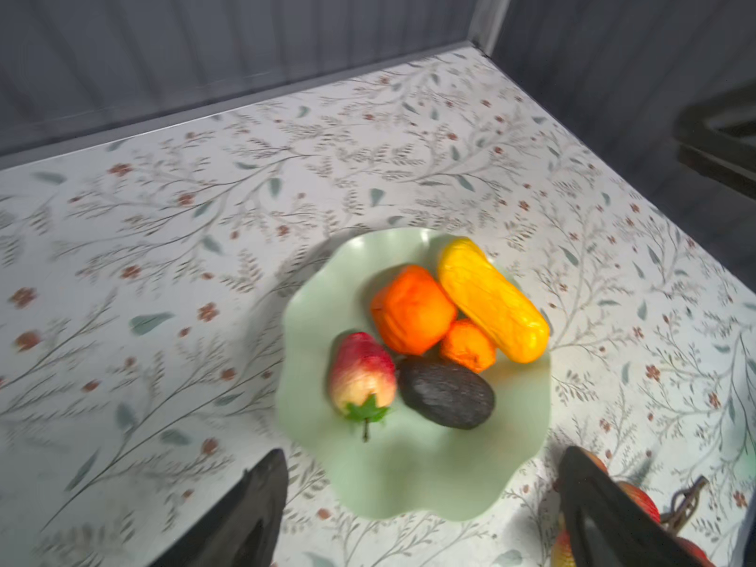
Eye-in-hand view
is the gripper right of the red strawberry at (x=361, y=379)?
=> yes
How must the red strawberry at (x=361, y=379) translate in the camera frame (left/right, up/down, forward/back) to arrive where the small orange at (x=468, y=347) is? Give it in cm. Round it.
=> 9 cm right, 2 cm up, 4 cm forward
